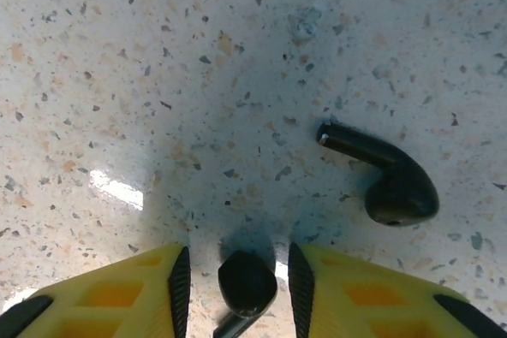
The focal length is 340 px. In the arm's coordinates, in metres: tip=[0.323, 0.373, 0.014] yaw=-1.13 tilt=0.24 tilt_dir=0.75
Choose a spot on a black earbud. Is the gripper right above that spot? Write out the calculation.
Black earbud: at (247, 281)
Going straight down, the gripper lands at: (239, 260)
Gap right in the picture ≈ 0.002 m
Gap up in the picture ≈ -0.003 m
Picture right, in the arm's axes = (cos(yaw), sin(yaw)) = (cos(-1.13), sin(-1.13)) = (0.427, -0.904)
Picture up, in the arm's axes = (-sin(yaw), cos(yaw)) = (0.904, 0.427)
Move = gap right × picture right + gap up × picture up = 0.002 × (0.427, -0.904) + (-0.003) × (0.904, 0.427) = (-0.002, -0.003) m
Target = tip + move = (0.323, 0.373) + (-0.002, -0.003) = (0.321, 0.370) m
Length of the move = √((-0.002)² + (-0.003)²) = 0.004 m
Lined up (within 0.02 m)? 0.004 < 0.02, so yes
